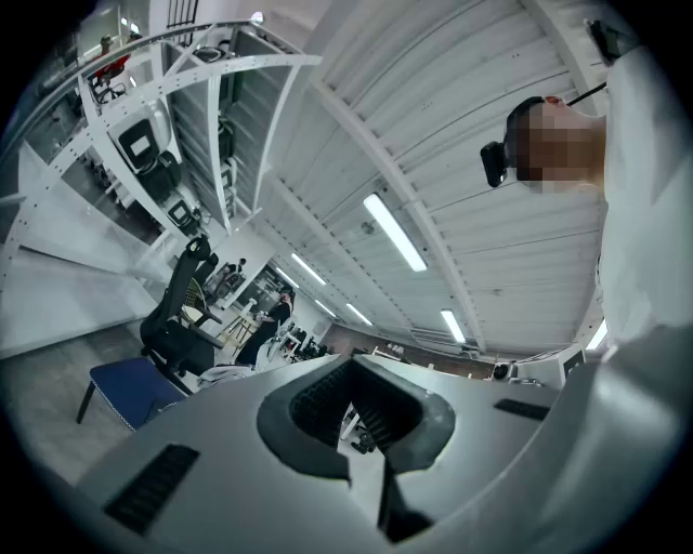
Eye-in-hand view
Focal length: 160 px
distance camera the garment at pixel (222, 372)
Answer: I'd estimate 0.42 metres.
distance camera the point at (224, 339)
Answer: I'd estimate 2.14 metres.
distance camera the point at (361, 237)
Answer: I'd estimate 2.93 metres.
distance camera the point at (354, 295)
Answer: I'd estimate 5.00 metres.
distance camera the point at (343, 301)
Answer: I'd estimate 5.11 metres.
